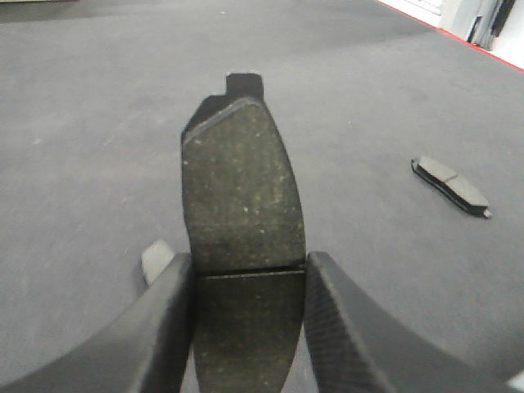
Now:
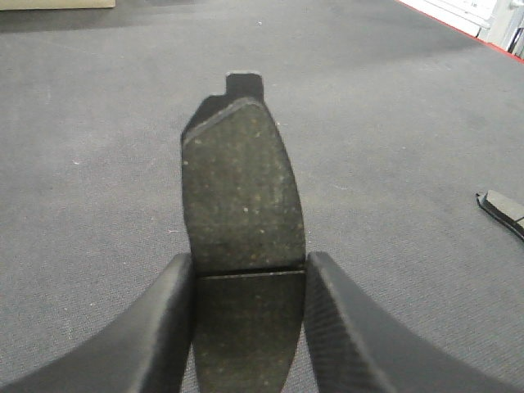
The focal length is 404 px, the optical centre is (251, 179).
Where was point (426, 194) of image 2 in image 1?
[365, 162]
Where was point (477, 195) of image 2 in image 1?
[412, 161]
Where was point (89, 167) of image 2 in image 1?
[48, 145]
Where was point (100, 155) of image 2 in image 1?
[59, 134]
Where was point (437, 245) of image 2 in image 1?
[371, 204]
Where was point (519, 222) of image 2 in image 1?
[446, 182]
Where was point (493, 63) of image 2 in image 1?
[441, 46]
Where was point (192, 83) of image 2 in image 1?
[152, 68]
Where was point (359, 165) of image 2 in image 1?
[307, 139]
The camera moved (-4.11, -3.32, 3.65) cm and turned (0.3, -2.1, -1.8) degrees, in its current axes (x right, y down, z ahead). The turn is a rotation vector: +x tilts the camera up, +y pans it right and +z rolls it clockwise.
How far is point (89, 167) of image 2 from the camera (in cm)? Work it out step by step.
Same point in image 1: (48, 145)
Lens distortion: small
Without the rotation = (48, 145) rotated by (-0.3, 2.1, 1.8) degrees = (67, 142)
Parallax in y = 142 - 167 = -25 px
Pixels from centre = 142 - 179 = -37 px
Depth = (focal length · move down - pixels from centre · move ahead) / parallax = (404 · (-3.32) - (-37) · 3.65) / (-25) = (-1341.28 - (-135.05)) / (-25) = -1206.23 / (-25) = 48.2 cm
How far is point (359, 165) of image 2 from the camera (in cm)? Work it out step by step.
Same point in image 1: (307, 139)
Lens distortion: small
Without the rotation = (307, 139) rotated by (-0.3, 2.1, 1.8) degrees = (323, 143)
Parallax in x = 323 - 359 = -36 px
Pixels from centre = 323 - 251 = 72 px
Depth = (focal length · move right - pixels from centre · move ahead) / parallax = (404 · (-4.11) - 72 · 3.65) / (-36) = (-1660.44 - 262.8) / (-36) = -1923.24 / (-36) = 53.4 cm
